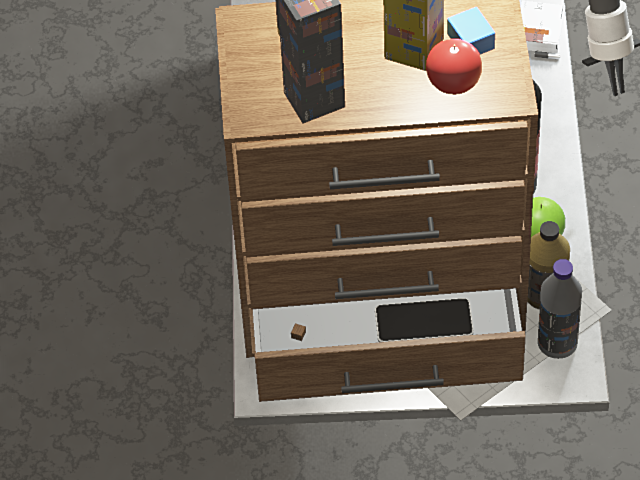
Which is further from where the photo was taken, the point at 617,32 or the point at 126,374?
the point at 126,374

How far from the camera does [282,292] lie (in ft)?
12.800

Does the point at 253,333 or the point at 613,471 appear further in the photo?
the point at 613,471

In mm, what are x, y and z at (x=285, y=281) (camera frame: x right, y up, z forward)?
(-53, -64, 3879)

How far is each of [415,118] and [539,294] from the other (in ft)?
1.830

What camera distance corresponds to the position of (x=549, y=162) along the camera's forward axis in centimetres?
427.7

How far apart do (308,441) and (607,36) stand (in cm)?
127.1

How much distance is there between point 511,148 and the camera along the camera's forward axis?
365.6 cm

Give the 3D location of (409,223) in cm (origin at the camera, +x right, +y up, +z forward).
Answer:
(13.4, 2.5, 378.3)

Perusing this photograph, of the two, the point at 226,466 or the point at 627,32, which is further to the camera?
the point at 226,466

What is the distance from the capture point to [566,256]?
400.3cm

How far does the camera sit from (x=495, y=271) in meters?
3.899

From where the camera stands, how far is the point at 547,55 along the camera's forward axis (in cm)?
440.6

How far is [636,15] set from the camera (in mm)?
5654

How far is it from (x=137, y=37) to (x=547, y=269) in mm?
1897

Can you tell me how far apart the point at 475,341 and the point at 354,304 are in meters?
0.274

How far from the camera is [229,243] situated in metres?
5.314

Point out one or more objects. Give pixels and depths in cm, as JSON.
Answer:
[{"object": "box", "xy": [312, 56], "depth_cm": 351.4}]
